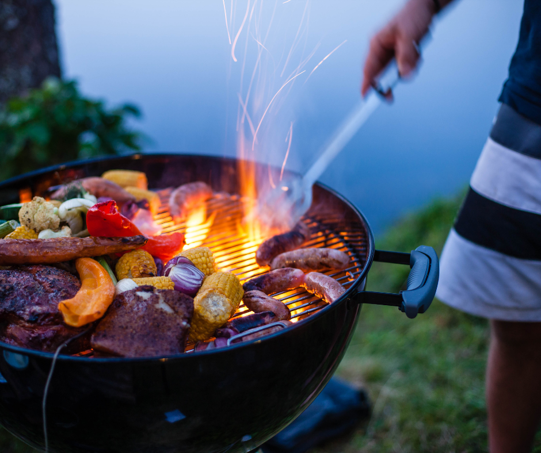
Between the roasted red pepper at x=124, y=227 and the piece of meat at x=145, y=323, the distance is 16.7 centimetres.
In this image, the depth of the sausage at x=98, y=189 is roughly 89.7 centimetres.
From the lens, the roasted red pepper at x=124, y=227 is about 74.2 centimetres away.
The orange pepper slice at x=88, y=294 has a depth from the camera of 64.9 centimetres.
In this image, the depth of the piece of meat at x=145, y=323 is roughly 62.4 centimetres.
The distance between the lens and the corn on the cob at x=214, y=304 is 66.6 centimetres.
